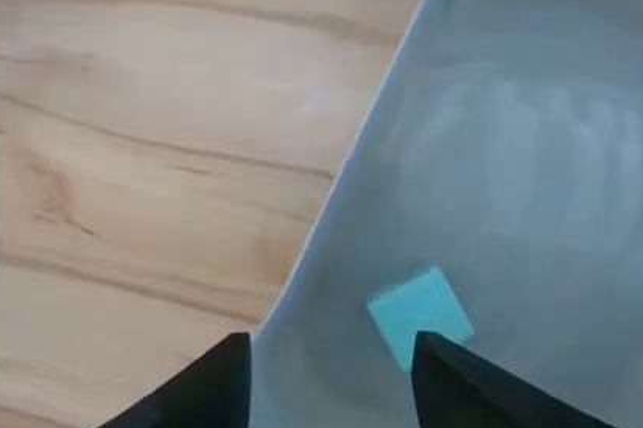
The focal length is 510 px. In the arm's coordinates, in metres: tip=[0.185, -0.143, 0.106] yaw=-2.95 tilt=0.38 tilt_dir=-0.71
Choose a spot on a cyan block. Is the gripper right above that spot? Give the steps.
Cyan block: pixel (416, 305)
Going straight down, the gripper lands at: (373, 301)
Gap right in the image ≈ 0.017 m
Gap up in the image ≈ -0.001 m
Image right, in the arm's axes = (cos(yaw), sin(yaw)) = (cos(-2.95), sin(-2.95)) = (-0.982, -0.190)
Image up, in the arm's axes = (-sin(yaw), cos(yaw)) = (0.190, -0.982)
Move = gap right × image right + gap up × image up = 0.017 × (-0.982, -0.190) + (-0.001) × (0.190, -0.982) = (-0.017, -0.002) m
New position = tip + move = (0.185, -0.143) + (-0.017, -0.002) = (0.168, -0.145) m
Length of the move = √((-0.017)² + (-0.002)²) = 0.017 m
Lined up (within 0.02 m)? 0.017 < 0.02, so yes
